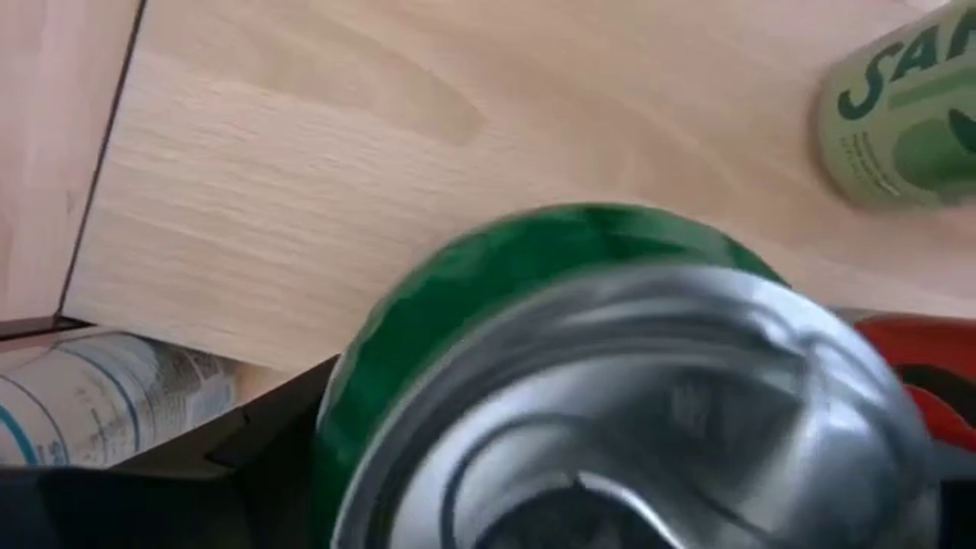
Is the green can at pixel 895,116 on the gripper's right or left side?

Right.

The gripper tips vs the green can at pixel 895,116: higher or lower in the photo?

Lower.

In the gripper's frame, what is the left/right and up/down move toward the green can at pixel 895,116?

Right 4.6 in; up 1.9 in.

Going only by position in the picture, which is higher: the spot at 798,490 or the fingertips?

The fingertips.

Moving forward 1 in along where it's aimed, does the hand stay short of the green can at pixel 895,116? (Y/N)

Y.

